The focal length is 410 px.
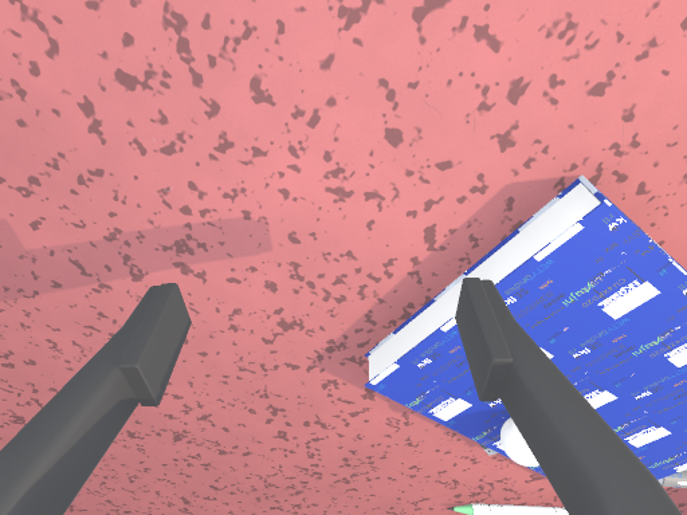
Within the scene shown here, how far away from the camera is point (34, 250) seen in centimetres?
21.5

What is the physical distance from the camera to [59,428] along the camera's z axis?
0.099 m

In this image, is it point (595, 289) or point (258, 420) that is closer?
point (595, 289)

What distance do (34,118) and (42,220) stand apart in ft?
0.179

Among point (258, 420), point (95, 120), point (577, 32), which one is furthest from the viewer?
point (258, 420)

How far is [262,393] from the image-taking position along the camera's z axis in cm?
28.3

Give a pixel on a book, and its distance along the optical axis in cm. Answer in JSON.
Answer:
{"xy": [577, 318], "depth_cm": 19.7}

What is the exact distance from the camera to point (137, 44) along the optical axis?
15.4 centimetres

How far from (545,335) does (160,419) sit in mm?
273

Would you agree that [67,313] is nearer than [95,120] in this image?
No

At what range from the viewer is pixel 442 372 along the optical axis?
225 millimetres

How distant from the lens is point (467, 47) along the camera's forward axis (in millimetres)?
150

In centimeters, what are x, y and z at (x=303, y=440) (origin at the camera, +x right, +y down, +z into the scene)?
(-3.1, 14.2, 31.7)

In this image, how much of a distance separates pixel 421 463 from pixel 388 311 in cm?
17.3

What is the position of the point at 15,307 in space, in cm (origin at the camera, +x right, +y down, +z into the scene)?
(-19.5, 3.0, 24.2)

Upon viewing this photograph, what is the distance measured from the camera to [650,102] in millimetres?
159

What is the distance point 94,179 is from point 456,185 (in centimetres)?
16.6

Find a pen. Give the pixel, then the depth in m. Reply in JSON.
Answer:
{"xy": [507, 510], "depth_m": 0.361}

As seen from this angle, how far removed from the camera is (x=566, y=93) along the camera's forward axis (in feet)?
0.518
